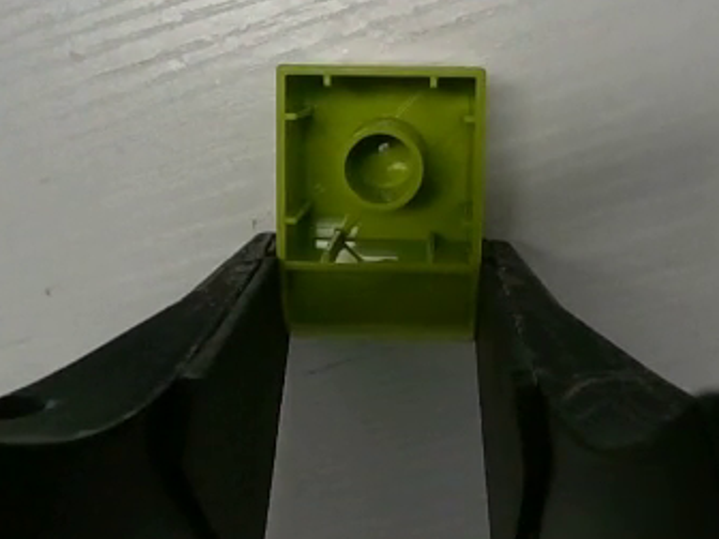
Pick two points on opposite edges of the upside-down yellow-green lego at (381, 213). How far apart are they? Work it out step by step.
Real size ≈ 4.4 cm
Endpoints: (381, 67), (381, 336)
Apparent size = 336 - 67 = 269 px
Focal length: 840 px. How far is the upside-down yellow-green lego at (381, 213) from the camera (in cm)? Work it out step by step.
Distance = focal length * real size / apparent size = 840 * 4.4 / 269 = 13.7 cm
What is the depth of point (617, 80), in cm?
14.9
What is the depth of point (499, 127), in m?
0.15
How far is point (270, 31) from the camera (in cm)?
15.0
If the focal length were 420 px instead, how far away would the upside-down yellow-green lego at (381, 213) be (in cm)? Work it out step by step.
Distance = focal length * real size / apparent size = 420 * 4.4 / 269 = 6.9 cm
